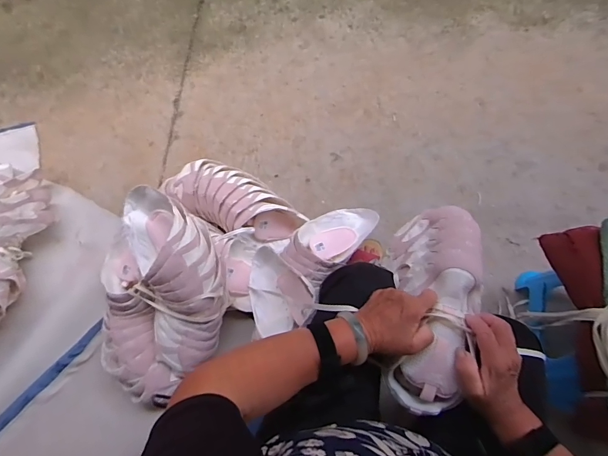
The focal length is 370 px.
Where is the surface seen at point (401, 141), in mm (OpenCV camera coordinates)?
(309, -274, 1156)

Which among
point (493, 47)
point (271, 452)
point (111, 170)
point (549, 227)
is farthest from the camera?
point (493, 47)

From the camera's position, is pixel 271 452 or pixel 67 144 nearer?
pixel 271 452

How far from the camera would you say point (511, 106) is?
126.4cm

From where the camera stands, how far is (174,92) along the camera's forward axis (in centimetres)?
126.3

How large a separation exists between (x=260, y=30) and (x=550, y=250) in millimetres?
1192

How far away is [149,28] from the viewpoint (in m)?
1.368

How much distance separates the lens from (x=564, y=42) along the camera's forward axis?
1.187m

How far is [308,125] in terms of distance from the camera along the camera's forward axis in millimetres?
1163

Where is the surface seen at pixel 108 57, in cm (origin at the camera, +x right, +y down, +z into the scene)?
(-72.0, -63.0, 134.9)

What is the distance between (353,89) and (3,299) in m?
1.177

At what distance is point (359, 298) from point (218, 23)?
1.294 metres

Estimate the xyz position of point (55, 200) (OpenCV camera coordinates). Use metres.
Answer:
(-0.726, -0.080, 1.067)

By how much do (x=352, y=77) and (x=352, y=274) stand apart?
37.74 inches

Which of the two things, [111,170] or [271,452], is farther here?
[111,170]

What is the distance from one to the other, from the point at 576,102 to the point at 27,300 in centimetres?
172.6

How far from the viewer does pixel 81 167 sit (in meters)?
1.152

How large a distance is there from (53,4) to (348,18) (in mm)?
1168

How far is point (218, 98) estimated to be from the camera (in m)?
1.236

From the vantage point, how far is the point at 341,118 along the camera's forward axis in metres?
1.178

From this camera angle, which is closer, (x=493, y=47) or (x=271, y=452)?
(x=271, y=452)

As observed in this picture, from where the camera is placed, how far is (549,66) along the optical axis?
119.6cm

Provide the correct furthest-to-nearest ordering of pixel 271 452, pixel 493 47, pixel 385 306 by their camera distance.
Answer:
pixel 493 47 > pixel 385 306 > pixel 271 452
